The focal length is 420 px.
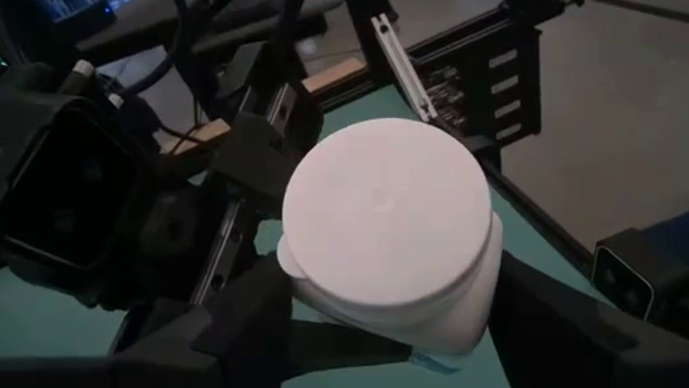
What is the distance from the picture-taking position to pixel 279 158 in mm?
159

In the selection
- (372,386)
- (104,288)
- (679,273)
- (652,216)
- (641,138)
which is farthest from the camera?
(641,138)

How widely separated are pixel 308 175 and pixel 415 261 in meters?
0.03

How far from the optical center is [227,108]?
176mm

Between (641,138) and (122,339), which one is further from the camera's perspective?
(641,138)

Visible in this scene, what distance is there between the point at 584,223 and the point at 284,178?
1.36 metres

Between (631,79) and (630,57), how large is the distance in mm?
197

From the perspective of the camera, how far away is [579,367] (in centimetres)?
6.5

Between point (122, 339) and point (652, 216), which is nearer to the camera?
point (122, 339)

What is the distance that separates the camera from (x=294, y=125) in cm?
20.5

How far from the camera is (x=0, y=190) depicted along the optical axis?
4.60 inches

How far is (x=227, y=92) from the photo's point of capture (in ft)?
0.57

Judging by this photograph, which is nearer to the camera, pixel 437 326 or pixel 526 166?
pixel 437 326

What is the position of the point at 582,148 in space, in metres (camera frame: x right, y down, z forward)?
(0.877, -0.167, 1.527)

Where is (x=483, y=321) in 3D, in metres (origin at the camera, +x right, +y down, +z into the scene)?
(0.031, 0.028, 0.092)

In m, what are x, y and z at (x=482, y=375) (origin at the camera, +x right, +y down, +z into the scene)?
(0.089, 0.117, 0.268)

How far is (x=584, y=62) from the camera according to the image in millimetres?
1940

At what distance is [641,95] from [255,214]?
194.7 cm

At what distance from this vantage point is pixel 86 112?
136mm

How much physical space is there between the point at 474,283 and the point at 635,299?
0.22 meters

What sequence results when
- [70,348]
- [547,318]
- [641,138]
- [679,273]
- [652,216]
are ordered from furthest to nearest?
[641,138] → [652,216] → [70,348] → [679,273] → [547,318]

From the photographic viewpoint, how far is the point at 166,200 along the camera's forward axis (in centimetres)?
16.1

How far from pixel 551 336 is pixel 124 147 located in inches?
5.82
